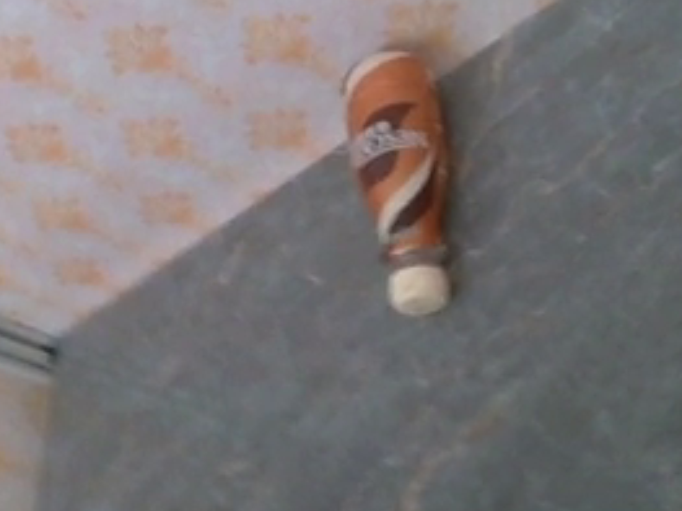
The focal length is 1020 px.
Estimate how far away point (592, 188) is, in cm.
54.0
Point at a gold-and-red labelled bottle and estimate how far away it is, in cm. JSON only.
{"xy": [395, 120], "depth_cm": 61.4}
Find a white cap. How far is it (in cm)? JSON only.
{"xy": [418, 289], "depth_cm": 57.8}
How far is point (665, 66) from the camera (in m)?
0.534
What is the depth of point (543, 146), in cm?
58.0
